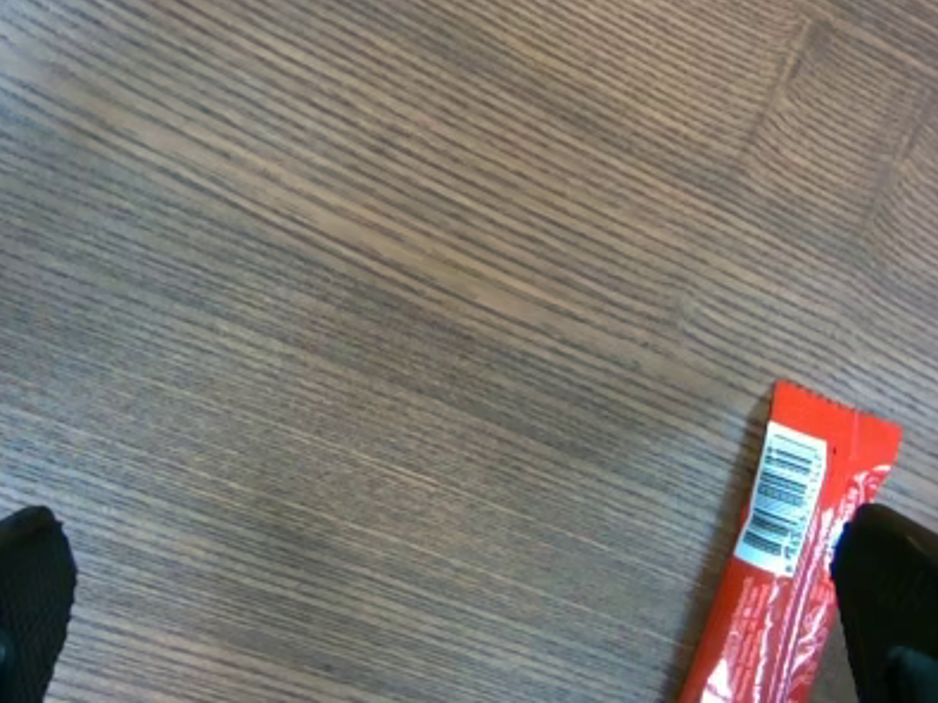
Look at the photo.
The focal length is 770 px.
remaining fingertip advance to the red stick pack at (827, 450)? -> 0.074 m
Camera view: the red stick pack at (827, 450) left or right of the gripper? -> Right
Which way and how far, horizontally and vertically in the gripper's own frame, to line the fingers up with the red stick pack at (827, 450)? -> 0.087 m to the right and 0.044 m down
